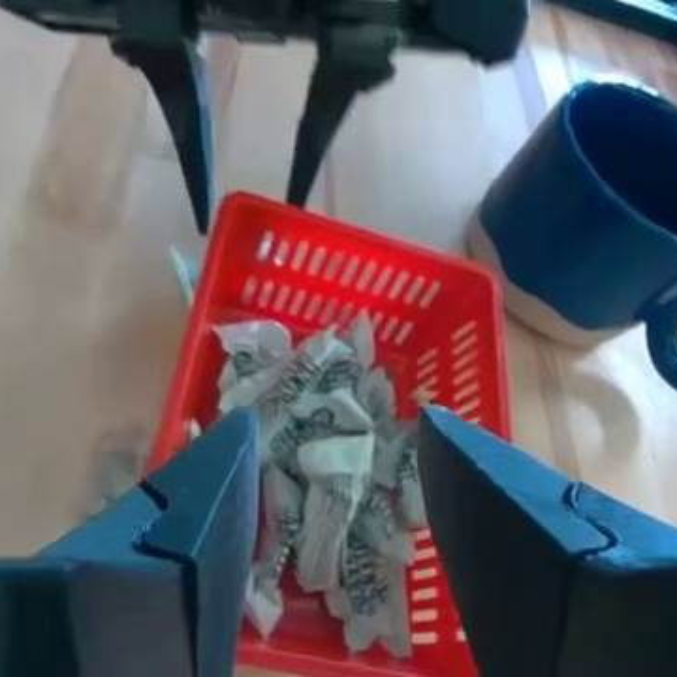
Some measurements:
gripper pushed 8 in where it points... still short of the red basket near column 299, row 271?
nope
